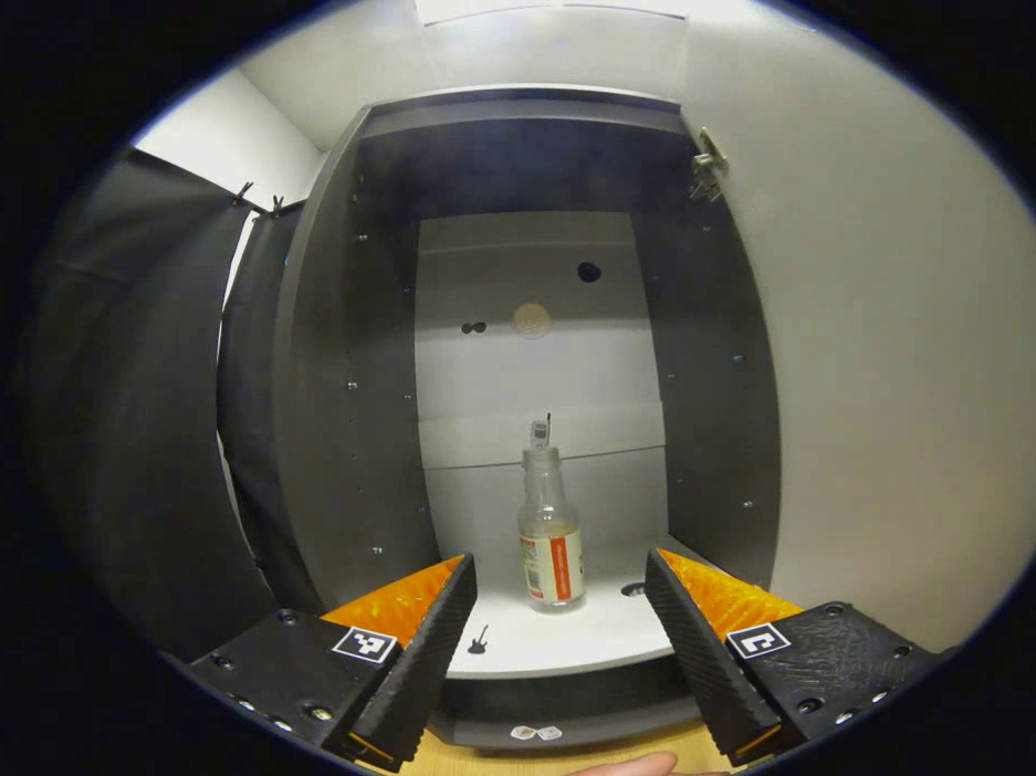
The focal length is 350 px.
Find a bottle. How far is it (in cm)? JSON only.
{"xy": [548, 517], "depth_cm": 33.3}
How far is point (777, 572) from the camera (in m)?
0.262
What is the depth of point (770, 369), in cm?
29.1
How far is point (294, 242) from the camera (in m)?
0.177
